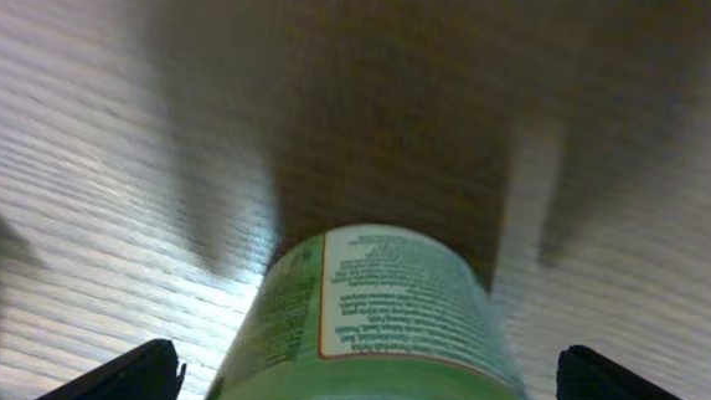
**For alignment with the can near <369, 359>, what lateral step should the arm take? (Unit: metres)**
0.001 m to the right, more or less.

**How far is the can near <369, 359> from the tool's pointing line, up or down, in the wrist camera image? (Unit: metres)**
Around 0.026 m up, I think.

**From the camera, how far is the can near <369, 359>? (Unit: metres)**
Maybe 0.062 m.

